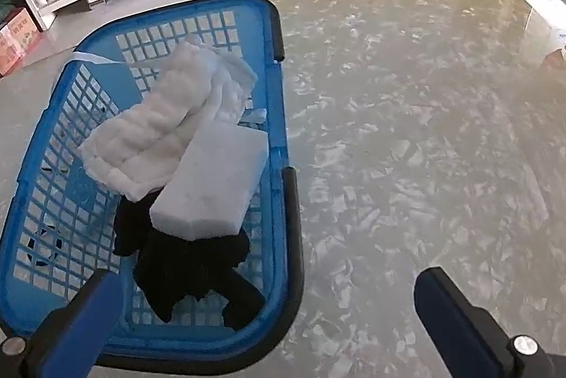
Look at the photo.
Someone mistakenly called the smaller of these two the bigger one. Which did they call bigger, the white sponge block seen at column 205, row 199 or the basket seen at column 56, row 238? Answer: The white sponge block
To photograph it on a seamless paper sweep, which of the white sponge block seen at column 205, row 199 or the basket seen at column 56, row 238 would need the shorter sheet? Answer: The white sponge block
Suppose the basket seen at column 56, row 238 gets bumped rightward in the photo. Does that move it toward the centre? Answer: Yes
